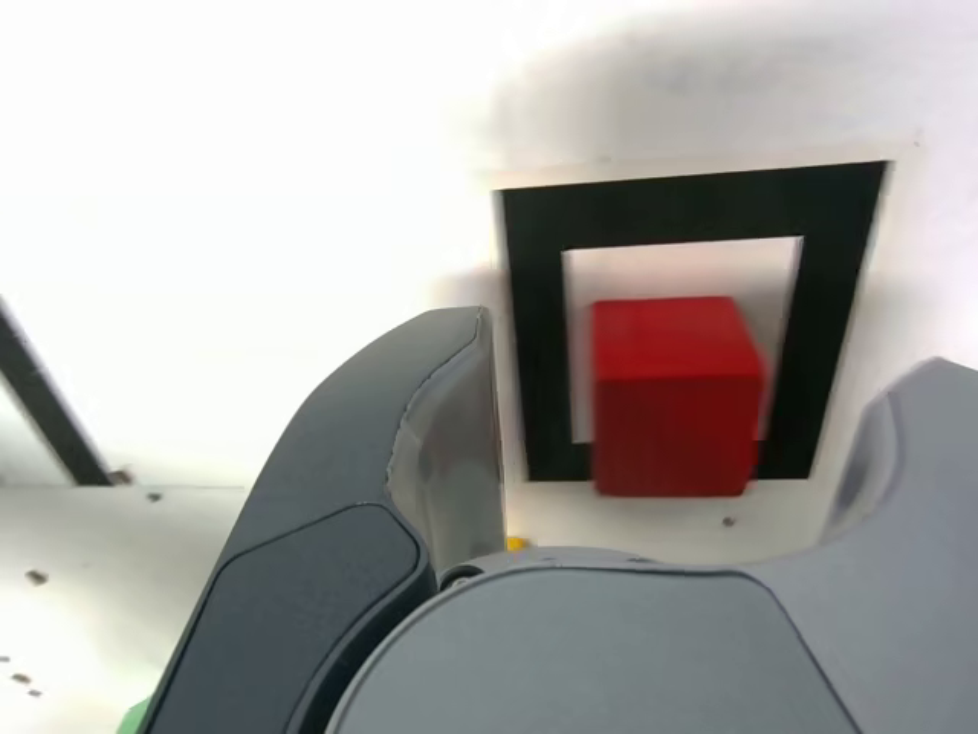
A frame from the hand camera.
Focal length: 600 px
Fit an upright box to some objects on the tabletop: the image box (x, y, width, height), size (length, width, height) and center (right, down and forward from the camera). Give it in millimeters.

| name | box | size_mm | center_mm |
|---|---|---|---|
| red cube | [591, 297, 173, 200] | [41, 40, 39] | [49, 7, 166] |

